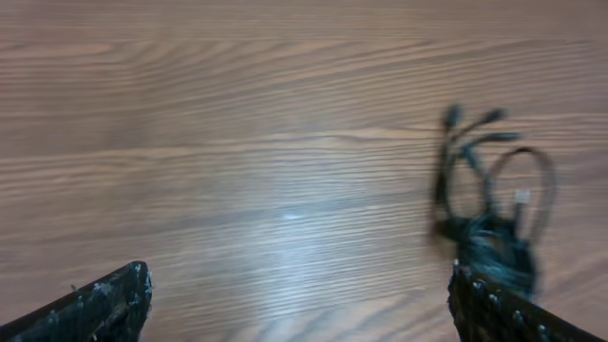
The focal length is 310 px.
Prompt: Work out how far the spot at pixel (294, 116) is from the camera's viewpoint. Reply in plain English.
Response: Looks like 31.7 centimetres.

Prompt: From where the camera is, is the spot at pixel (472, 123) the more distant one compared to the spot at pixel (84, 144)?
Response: Yes.

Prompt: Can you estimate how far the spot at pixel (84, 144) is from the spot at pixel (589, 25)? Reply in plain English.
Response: 68.2 centimetres

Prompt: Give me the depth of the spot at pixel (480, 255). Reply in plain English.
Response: Depth: 26.3 centimetres.

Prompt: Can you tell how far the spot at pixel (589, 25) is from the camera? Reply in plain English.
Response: Close to 46.2 centimetres.

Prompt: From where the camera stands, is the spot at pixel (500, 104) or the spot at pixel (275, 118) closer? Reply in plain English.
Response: The closer one is the spot at pixel (275, 118).

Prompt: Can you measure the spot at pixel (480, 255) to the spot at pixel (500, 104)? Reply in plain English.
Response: ~20.7 centimetres

